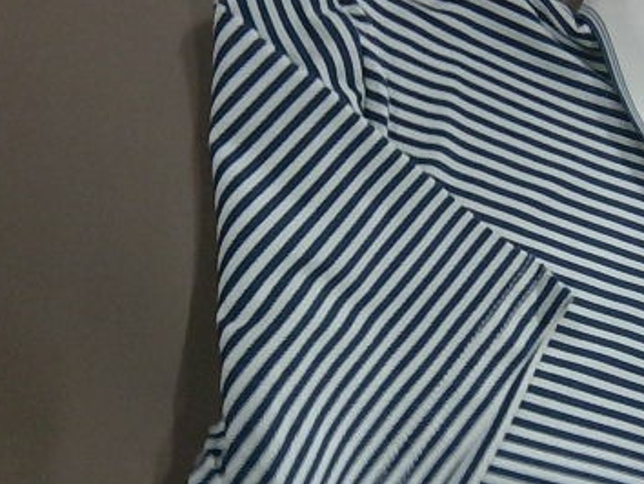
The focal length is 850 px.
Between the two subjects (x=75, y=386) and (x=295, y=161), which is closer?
(x=75, y=386)

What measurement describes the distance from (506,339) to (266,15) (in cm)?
13.5

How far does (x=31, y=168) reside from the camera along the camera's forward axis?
253 millimetres

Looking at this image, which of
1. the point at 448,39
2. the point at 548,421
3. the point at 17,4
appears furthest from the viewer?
the point at 448,39

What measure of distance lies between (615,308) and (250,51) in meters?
0.16

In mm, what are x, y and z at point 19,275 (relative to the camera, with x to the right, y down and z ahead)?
(-83, 10, 244)

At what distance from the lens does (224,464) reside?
9.61 inches

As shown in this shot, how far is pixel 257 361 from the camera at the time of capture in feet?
0.83

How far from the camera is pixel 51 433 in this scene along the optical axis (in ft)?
0.78

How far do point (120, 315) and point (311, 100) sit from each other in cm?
9.1

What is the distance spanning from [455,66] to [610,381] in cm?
12.9

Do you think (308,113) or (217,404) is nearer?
(217,404)

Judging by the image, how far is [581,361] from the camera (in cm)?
29.7

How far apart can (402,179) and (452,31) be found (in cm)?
6.6

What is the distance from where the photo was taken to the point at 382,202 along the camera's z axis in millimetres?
285

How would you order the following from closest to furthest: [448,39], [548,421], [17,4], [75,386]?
[75,386]
[17,4]
[548,421]
[448,39]

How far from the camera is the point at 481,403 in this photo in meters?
0.28

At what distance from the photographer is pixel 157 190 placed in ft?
0.87

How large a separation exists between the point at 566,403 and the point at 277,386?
10.7cm

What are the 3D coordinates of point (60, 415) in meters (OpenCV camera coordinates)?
(-0.071, 0.048, 0.238)

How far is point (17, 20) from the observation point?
263 millimetres

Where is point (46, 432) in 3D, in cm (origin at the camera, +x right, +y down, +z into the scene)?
(-7.4, 5.2, 23.6)

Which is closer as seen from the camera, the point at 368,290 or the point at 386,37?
the point at 368,290
